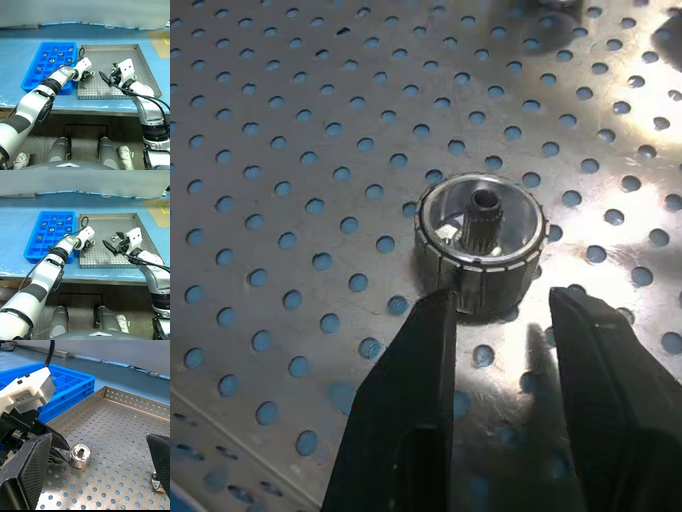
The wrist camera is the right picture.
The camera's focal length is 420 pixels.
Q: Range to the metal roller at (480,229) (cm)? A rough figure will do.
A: About 10 centimeters from the camera.
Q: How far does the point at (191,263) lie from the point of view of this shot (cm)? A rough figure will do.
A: Maybe 14 centimeters.
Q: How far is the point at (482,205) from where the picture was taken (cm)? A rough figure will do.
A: Approximately 10 centimeters.
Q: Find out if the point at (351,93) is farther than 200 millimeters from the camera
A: No
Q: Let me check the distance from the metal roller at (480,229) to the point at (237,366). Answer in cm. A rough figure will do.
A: Looks like 8 centimeters.
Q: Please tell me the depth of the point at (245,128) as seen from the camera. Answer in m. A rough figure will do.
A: Roughly 0.16 meters.
